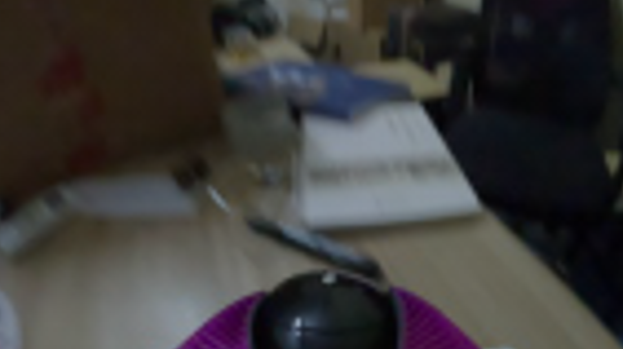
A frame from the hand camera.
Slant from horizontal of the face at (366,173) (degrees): 1
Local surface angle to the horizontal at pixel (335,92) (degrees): 5
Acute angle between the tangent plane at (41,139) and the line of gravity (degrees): 3
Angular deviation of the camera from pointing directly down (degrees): 56
